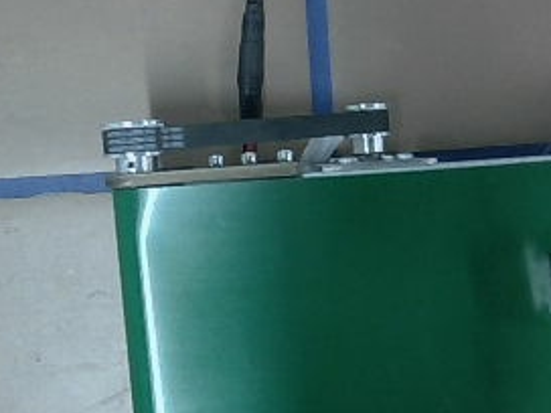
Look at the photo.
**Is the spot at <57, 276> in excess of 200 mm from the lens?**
Yes.

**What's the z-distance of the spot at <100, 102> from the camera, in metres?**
Depth: 0.455 m.

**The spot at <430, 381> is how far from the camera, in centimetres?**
Its depth is about 39.4 cm.

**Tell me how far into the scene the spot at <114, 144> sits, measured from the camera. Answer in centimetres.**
38.9 cm.

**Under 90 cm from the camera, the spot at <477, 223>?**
Yes.

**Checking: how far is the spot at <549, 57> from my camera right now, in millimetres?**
455 mm or so.

